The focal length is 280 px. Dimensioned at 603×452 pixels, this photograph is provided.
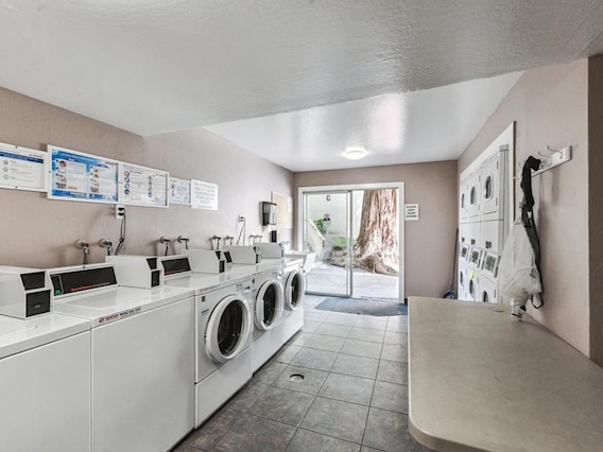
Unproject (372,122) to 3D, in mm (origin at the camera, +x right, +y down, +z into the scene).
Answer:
(709, -1055, 2942)

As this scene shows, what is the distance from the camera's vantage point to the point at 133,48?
1239 millimetres

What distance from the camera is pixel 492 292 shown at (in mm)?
2408

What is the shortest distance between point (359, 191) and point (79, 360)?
503 centimetres

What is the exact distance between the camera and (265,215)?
4362mm

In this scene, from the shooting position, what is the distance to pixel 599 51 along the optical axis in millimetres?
1245

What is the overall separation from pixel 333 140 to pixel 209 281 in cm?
233

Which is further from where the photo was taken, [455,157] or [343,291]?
[343,291]

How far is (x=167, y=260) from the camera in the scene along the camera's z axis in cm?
235

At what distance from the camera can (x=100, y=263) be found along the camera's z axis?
1949 millimetres

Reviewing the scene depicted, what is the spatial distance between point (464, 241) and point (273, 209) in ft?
8.81

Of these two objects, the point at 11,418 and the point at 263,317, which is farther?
the point at 263,317

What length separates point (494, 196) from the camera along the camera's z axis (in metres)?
2.45

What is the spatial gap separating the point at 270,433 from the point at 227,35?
2.25 m

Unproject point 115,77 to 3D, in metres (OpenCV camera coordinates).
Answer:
(-1.02, -0.81, 1.49)

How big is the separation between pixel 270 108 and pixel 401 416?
2.35 metres

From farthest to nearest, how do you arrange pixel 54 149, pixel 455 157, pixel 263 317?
pixel 455 157, pixel 263 317, pixel 54 149

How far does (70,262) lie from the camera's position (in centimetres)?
189

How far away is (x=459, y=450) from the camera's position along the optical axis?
67cm

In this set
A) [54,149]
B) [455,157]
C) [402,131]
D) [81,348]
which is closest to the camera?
[81,348]

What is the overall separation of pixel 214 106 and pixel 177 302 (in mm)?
1311

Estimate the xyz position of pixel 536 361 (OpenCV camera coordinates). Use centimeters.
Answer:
(90, 52, 115)

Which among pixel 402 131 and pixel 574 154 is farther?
pixel 402 131
